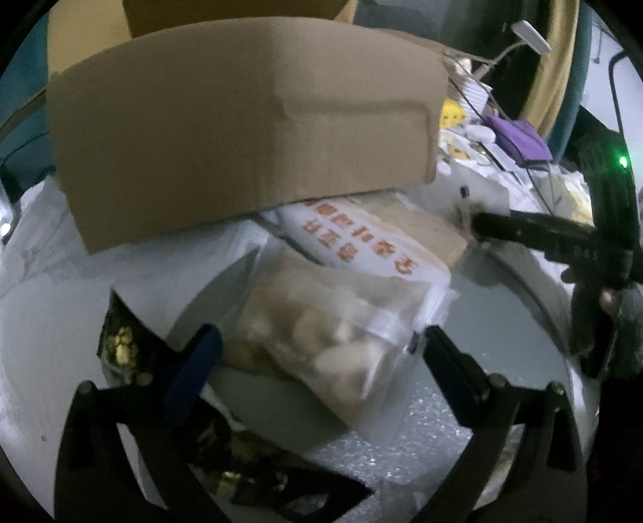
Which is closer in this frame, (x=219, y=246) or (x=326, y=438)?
(x=326, y=438)

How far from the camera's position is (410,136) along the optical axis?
6.03 inches

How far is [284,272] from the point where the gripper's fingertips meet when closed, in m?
0.035

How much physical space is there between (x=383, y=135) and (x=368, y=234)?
6.9 cm

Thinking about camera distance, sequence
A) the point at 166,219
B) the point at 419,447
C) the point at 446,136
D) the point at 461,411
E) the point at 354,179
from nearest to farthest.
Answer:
the point at 461,411, the point at 419,447, the point at 166,219, the point at 354,179, the point at 446,136

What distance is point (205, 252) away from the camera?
0.498 feet

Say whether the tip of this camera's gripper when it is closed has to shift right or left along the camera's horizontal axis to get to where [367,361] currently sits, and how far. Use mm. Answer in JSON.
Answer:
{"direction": "right", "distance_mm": 19}

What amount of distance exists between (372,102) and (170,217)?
135 millimetres

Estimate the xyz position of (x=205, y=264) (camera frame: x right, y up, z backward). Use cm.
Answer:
(-7.3, -0.3, -14.6)

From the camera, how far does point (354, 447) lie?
0.091 meters

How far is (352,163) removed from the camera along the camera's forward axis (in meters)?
0.147

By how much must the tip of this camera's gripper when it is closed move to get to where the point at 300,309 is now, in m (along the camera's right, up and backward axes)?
(-0.008, 0.014, 0.029)

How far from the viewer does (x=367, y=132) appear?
137 millimetres

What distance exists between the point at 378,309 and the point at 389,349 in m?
0.018

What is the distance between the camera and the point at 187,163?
10.3 centimetres

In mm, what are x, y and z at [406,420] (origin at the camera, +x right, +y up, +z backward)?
(44, -82, -101)

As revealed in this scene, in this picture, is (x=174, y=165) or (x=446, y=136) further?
(x=446, y=136)

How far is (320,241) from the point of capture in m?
0.137

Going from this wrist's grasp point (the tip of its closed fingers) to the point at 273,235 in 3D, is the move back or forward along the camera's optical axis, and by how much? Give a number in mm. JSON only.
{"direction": "forward", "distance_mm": 36}

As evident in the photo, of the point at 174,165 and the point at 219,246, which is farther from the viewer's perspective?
the point at 219,246

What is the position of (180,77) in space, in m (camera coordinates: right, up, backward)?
(-0.063, 0.083, -0.075)

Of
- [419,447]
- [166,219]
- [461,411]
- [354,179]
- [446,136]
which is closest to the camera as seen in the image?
[461,411]

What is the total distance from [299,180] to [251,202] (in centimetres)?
3.1

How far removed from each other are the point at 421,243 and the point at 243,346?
0.362 ft

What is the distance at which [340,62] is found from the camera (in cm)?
10.3

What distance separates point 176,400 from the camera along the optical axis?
0.061 m

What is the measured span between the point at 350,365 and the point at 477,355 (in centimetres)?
9.8
